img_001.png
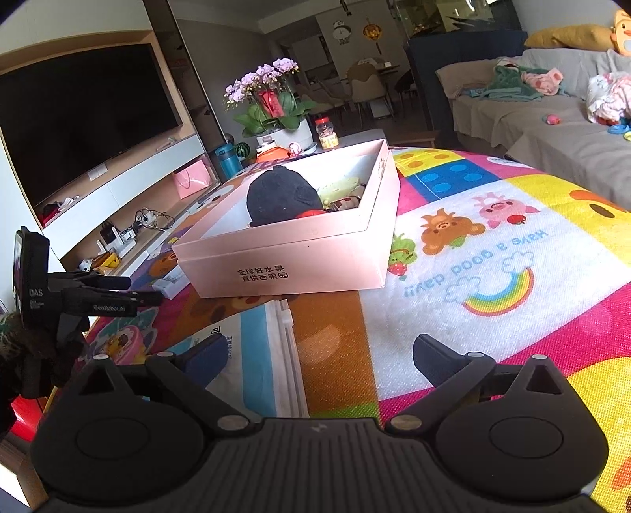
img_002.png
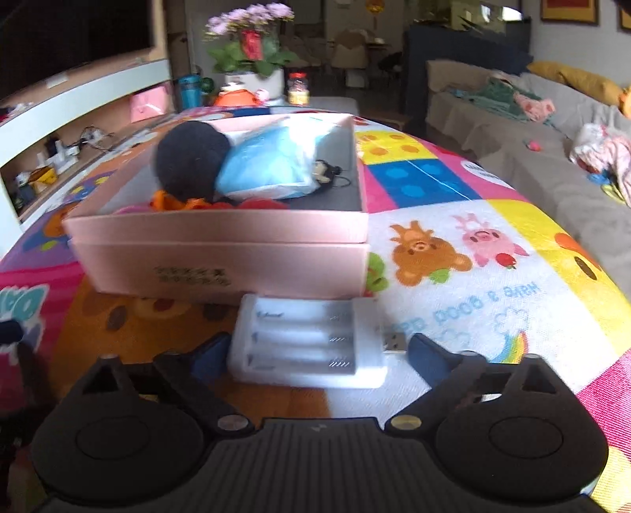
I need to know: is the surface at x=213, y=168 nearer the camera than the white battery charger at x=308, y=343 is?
Nope.
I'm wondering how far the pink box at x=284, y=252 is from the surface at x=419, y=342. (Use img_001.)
Roughly 13.3 centimeters.
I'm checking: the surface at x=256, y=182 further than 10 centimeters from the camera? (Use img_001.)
Yep.
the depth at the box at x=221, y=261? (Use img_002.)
Roughly 15.4 centimeters.
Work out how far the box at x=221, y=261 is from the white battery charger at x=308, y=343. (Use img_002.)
Roughly 6.7 centimeters.
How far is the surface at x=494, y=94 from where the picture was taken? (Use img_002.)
Roughly 108.9 centimeters.
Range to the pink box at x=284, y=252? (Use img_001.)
Roughly 22.4 centimeters.
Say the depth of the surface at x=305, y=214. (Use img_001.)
Roughly 26.0 centimeters.
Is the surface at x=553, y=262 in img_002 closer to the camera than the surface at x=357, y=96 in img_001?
Yep.
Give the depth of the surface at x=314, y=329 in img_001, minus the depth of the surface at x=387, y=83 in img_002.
-325.1 centimeters.
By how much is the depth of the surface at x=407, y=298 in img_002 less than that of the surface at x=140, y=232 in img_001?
177.1 centimeters.
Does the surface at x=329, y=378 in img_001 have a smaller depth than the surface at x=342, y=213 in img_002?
Nope.
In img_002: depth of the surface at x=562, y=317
Roughly 15.1 centimeters.
